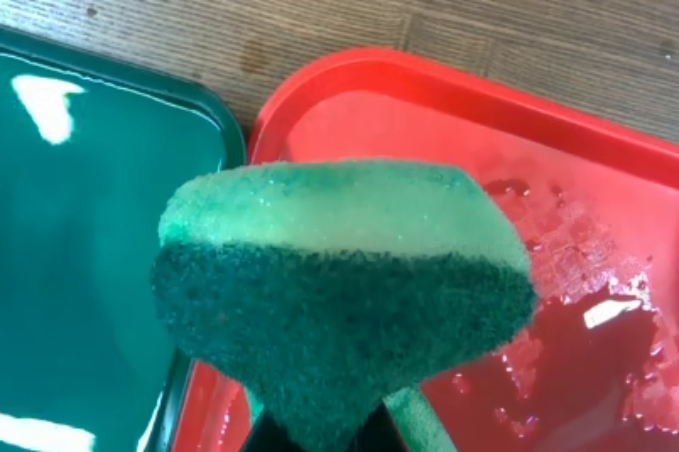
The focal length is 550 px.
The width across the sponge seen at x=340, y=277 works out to 1.7 in.
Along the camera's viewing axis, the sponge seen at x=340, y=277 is 2.6 in out.
